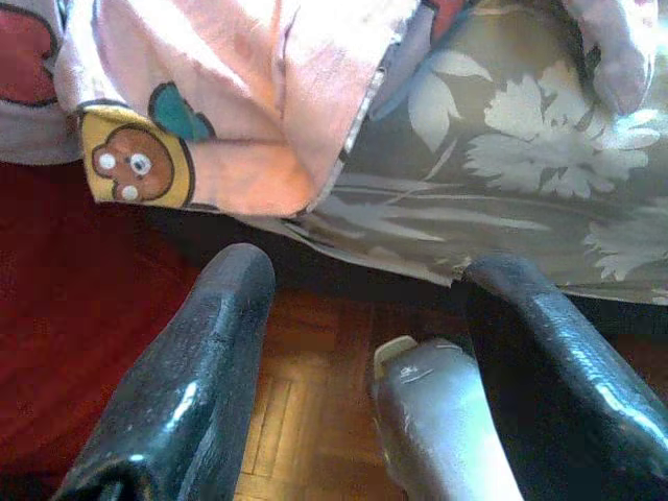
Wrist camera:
Please verify whether the lens is less than 20 centimeters from the spot at pixel <94, 338>. (Y/N) N
Estimate, in the real 3D scene, the distance from the spot at pixel <320, 193> to the spot at pixel <94, 338>. Give it in cm. 39.0 centimeters or so.
How far away from the viewer does the spot at pixel <78, 100> sit in cm? It's about 26.4 centimeters away.
